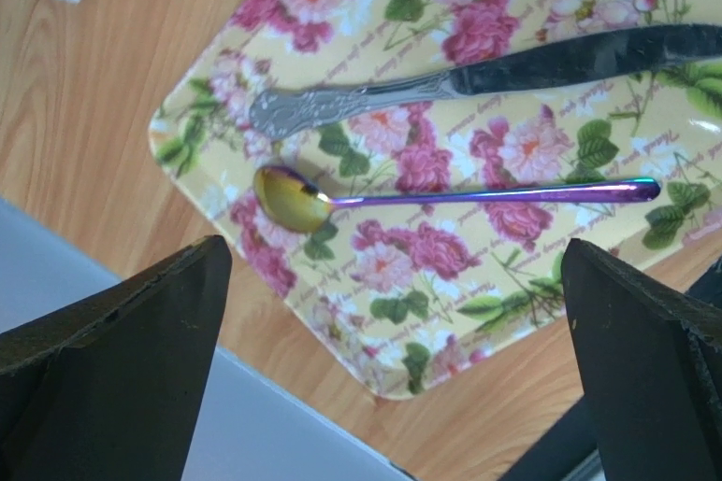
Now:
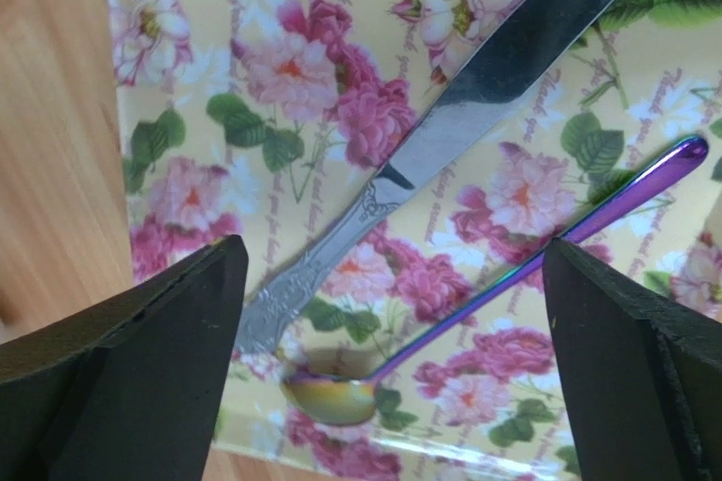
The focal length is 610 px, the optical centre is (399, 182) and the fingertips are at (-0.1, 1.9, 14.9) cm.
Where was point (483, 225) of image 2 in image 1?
[490, 150]
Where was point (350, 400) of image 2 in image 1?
[307, 208]
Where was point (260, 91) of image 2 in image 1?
out of view
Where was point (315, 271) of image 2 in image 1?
[357, 104]
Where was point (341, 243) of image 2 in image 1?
[390, 98]
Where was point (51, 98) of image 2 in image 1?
out of view
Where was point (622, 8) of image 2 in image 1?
[675, 74]
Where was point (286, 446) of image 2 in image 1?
[224, 217]
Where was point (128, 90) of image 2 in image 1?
out of view
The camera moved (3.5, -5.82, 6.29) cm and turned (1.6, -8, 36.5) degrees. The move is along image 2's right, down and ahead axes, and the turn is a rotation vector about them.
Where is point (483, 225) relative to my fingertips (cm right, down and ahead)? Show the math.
In image 1: (490, 150)
Lens distortion: small
With the camera's turn undone = (490, 150) rotated by (-1.6, 8, -36.5) degrees = (540, 90)
Shift in y = 90 - 225 = -135 px
Pixels from centre = 90 - 182 = -92 px
Depth = (focal length * move down - pixels from centre * move ahead) / shift = (610 * (-5.82) - (-92) * 6.29) / (-135) = (-3550.2 - (-578.68)) / (-135) = -2971.52 / (-135) = 22.0 cm
Right of the camera = (x - centre x) * depth / focal length = (483 - 399) * 22.0 / 610 = 3.0 cm
Down from the camera = (y - centre y) * depth / focal length = (225 - 182) * 22.0 / 610 = 1.6 cm
Offset = (right, down, depth) - fingertips = (3.0, 1.6, 22.0) - (-0.1, 1.9, 14.9) = (3.1, -0.3, 7.1) cm
Between the fingers? no
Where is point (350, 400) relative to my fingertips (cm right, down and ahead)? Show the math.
In image 1: (307, 208)
Lens distortion: small
With the camera's turn undone = (307, 208) rotated by (-1.6, 8, -36.5) degrees = (426, 247)
Shift in y = 247 - 400 = -153 px
Pixels from centre = 247 - 182 = 65 px
Depth = (focal length * move down - pixels from centre * move ahead) / shift = (610 * (-5.82) - 65 * 6.29) / (-153) = (-3550.2 - 408.85) / (-153) = -3959.05 / (-153) = 25.9 cm
Right of the camera = (x - centre x) * depth / focal length = (350 - 399) * 25.9 / 610 = -2.1 cm
Down from the camera = (y - centre y) * depth / focal length = (400 - 182) * 25.9 / 610 = 9.3 cm
Offset = (right, down, depth) - fingertips = (-2.1, 9.3, 25.9) - (-0.1, 1.9, 14.9) = (-2.0, 7.4, 11.0) cm
Between the fingers? no
